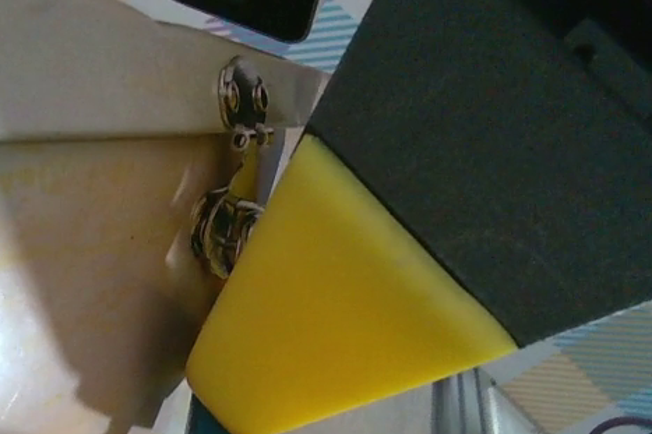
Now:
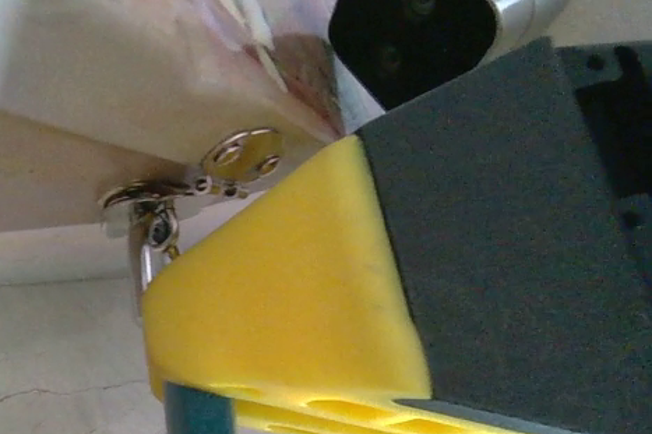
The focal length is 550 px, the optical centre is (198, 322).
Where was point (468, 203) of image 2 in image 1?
moved
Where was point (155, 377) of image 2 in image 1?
moved
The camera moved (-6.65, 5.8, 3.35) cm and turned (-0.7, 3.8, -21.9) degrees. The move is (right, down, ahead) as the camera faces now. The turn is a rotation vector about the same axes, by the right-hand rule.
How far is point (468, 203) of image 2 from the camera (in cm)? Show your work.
Same point in image 1: it moved, so can't triangulate
Depth ≈ 7.0 cm
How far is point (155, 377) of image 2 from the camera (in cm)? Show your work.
Same point in image 1: it moved, so can't triangulate
Depth ≈ 8.9 cm
